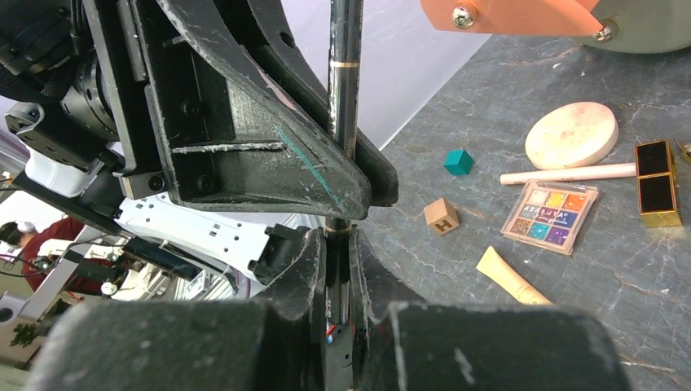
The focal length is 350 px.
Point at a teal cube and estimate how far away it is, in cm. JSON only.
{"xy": [459, 160], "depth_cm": 46.6}
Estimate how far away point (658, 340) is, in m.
0.252
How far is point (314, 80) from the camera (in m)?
0.135
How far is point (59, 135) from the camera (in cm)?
21.8
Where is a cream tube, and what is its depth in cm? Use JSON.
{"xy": [493, 266], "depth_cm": 36.1}
